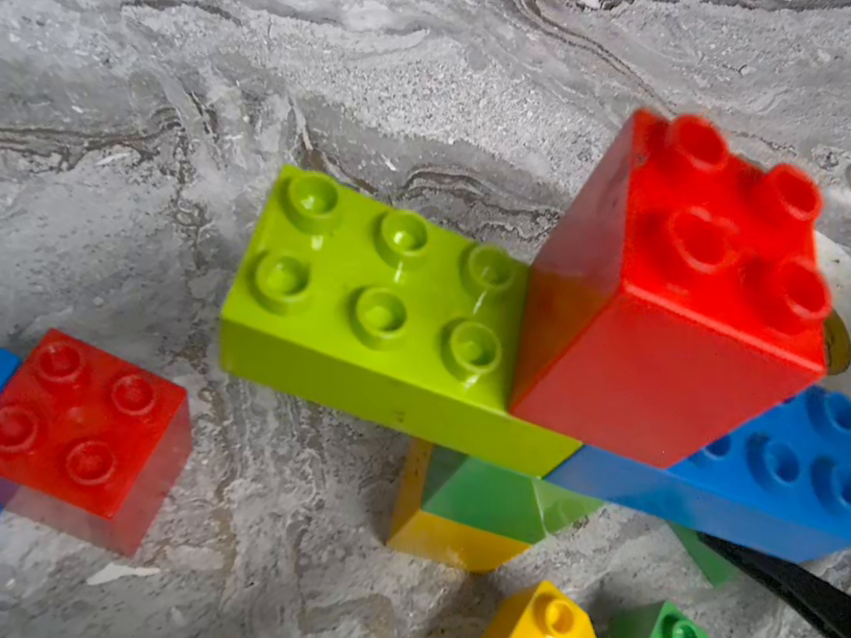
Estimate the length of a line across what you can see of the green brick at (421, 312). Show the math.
Actual size ≈ 3.6 cm
Edges: (383, 424), (450, 232)
Apparent size = √((450 − 383)² + (424 − 232)²) = 203 px
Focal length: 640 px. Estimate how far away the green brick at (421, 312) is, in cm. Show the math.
Distance from the camera = focal length × actual size / apparent size = 640 × 3.6 / 203 = 11.3 cm
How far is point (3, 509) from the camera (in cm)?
16.0
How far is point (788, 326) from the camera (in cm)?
8.7
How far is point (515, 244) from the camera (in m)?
0.256
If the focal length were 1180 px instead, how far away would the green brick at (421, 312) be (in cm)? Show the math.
Distance from the camera = focal length × actual size / apparent size = 1180 × 3.6 / 203 = 20.9 cm
